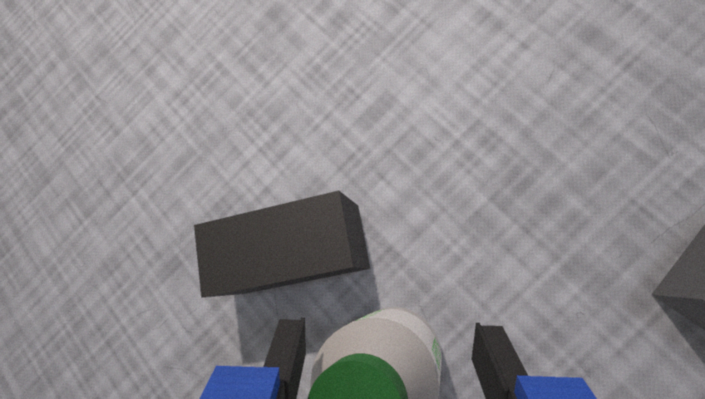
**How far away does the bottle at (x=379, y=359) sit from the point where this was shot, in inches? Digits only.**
5.3

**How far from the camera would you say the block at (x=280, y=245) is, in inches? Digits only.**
7.8

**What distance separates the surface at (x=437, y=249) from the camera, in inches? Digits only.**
8.8

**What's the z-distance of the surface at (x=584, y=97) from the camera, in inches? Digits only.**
8.7

